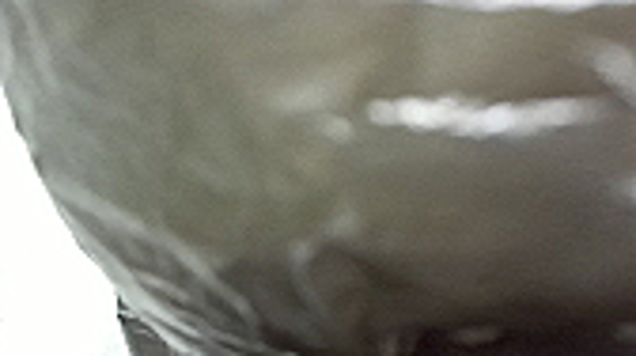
**Let me know the depth of the spot at (437,32). A rough figure will do.**
72 millimeters

**Let me know the depth of the spot at (505,301). A rough figure will do.**
75 millimeters

**Let me know the depth of the spot at (266,111). A rough figure will do.**
77 millimeters

**Let me know the depth of the spot at (486,54). A rough figure will do.**
71 millimeters

**Let me know the depth of the spot at (577,157). A rough figure will do.**
69 millimeters

**Let me know the depth of the spot at (425,96). A rough figure will do.**
79 millimeters

**From the camera, how far is the spot at (539,210)? A rough figure will do.**
70 millimeters

**Straight-line distance, the spot at (486,54) to the spot at (577,157)? A rough figure will do.**
28 millimeters

